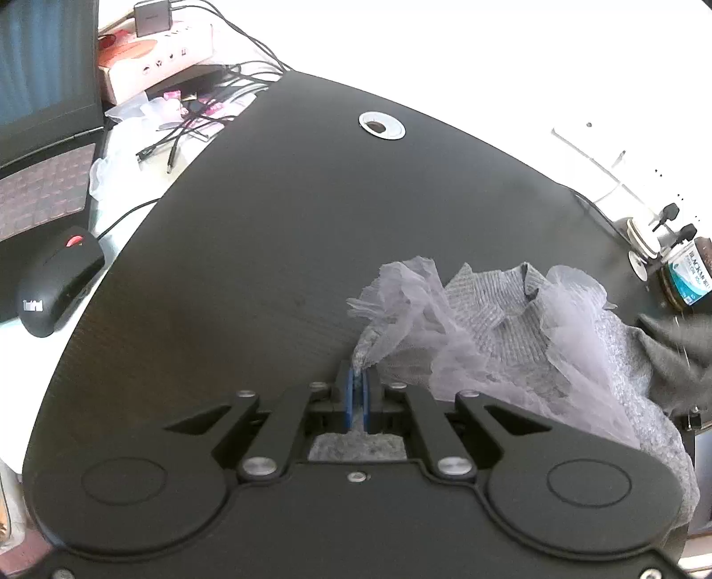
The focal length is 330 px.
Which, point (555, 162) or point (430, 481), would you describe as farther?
point (555, 162)

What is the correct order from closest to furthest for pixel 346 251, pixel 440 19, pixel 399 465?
pixel 399 465
pixel 346 251
pixel 440 19

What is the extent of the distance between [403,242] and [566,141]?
360 millimetres

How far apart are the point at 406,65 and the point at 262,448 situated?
1.580 feet

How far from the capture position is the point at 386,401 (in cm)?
10.2

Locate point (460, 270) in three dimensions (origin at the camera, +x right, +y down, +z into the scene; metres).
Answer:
(0.091, -0.021, 0.282)

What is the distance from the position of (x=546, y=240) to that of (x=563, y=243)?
3.5 cm

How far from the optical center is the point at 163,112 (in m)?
0.314

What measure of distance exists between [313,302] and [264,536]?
0.628ft

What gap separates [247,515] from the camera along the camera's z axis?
44 mm

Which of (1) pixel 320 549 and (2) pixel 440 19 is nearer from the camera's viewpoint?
(1) pixel 320 549

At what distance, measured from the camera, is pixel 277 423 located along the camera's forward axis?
0.076 m

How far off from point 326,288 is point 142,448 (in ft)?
0.614

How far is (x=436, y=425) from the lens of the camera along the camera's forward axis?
0.247 feet

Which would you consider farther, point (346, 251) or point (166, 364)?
point (346, 251)

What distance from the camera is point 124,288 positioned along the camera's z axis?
0.639 feet

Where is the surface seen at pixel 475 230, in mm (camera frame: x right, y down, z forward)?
(120, -64, 319)

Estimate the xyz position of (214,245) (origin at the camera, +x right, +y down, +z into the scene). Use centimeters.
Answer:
(-10.5, -3.6, 23.2)

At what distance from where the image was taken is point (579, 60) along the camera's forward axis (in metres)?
0.296

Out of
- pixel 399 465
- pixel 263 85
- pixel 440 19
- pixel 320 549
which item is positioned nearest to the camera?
pixel 320 549

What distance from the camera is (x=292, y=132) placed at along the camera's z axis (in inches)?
12.87

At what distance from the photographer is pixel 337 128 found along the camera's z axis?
349 millimetres

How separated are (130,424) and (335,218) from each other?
22.0cm
